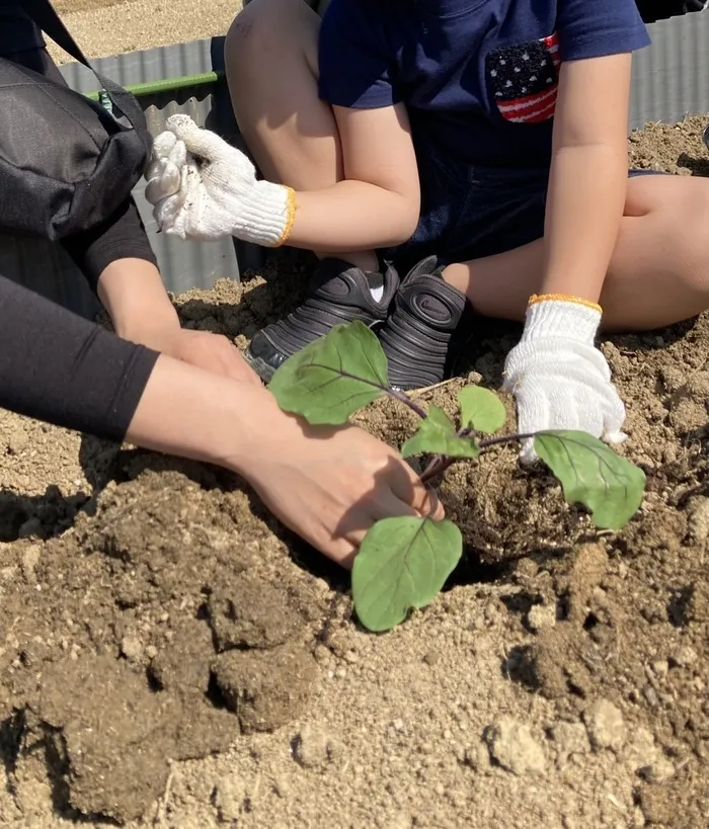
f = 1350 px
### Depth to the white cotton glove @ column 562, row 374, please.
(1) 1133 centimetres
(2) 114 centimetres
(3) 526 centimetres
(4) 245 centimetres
(2) 114 centimetres

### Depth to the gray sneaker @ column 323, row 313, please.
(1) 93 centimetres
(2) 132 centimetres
(2) 132 centimetres

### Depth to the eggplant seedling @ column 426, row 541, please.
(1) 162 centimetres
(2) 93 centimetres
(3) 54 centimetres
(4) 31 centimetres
(2) 93 centimetres

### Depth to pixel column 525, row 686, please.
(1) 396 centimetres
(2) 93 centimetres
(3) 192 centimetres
(2) 93 centimetres

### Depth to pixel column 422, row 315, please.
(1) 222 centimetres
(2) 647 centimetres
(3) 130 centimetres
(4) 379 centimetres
(3) 130 centimetres

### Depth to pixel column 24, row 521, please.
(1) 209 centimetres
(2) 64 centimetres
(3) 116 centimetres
(3) 116 centimetres

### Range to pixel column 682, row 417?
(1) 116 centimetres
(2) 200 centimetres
(1) 116 centimetres

